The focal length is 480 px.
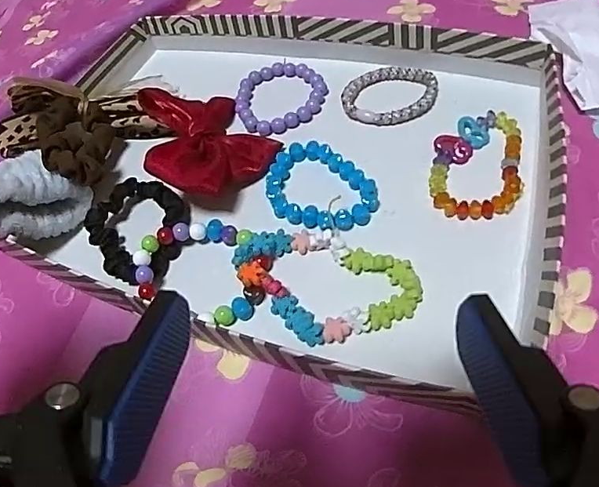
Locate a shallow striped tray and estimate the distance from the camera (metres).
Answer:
(554, 188), 0.210 metres

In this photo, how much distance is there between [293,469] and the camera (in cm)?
19.1

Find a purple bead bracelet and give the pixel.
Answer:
[282, 98]

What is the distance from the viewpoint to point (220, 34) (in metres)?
0.352

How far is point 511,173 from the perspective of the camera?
24.6cm

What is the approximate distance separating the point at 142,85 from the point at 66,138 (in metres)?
0.086

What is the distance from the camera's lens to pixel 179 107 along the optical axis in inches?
11.65

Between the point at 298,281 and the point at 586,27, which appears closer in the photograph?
the point at 298,281

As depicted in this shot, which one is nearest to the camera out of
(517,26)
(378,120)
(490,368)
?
(490,368)

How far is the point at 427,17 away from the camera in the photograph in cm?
35.8

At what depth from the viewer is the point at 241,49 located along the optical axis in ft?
1.174

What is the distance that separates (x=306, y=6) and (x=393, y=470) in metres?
0.375

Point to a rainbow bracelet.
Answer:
[478, 166]

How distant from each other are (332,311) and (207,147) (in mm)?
123

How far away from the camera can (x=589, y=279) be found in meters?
0.208

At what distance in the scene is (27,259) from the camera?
0.256m

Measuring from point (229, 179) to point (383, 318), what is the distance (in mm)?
117

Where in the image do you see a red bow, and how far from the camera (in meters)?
[208,149], 0.275 meters

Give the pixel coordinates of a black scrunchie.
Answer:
[127,223]

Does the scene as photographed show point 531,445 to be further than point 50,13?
No

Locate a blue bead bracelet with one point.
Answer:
(323,186)

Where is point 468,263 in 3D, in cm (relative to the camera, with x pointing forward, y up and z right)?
(22.8, -1.2, 8.3)

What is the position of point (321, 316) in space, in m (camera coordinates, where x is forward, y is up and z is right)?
(0.228, -0.035, 0.010)
